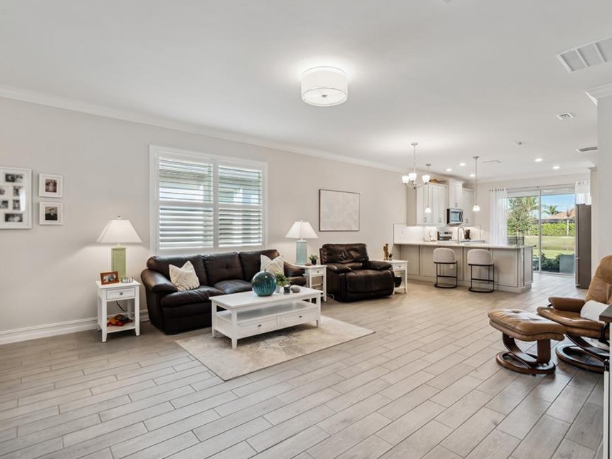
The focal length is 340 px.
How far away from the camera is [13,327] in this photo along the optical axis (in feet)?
13.2

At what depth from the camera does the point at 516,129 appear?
500cm

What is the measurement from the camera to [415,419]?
219 cm

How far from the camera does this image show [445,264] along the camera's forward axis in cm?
725

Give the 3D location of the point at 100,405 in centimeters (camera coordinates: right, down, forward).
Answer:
(-147, 127, 253)

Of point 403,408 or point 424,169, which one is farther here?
point 424,169

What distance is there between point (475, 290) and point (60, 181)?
693 centimetres

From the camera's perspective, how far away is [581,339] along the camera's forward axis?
3.06 metres

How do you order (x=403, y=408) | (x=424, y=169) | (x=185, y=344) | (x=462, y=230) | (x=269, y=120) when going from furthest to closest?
(x=462, y=230) → (x=424, y=169) → (x=269, y=120) → (x=185, y=344) → (x=403, y=408)

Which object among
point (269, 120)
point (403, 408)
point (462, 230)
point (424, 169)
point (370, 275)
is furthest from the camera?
point (462, 230)

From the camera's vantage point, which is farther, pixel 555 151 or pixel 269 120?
pixel 555 151

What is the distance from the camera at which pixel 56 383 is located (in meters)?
2.91

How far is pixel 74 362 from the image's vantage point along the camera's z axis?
336cm

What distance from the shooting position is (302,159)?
653 centimetres

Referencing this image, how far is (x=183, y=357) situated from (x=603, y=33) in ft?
15.1

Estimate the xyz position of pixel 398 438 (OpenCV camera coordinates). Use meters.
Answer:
(0.57, 1.27, 2.01)

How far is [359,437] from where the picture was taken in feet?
6.67

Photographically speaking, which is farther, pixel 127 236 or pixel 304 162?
pixel 304 162

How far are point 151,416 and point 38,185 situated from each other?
127 inches

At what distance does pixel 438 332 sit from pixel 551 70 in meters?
3.03

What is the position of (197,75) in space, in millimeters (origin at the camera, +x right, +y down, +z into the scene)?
(-1086, -1554, 3478)

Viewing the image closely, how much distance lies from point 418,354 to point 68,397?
2995 mm

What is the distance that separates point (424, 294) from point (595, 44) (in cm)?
463
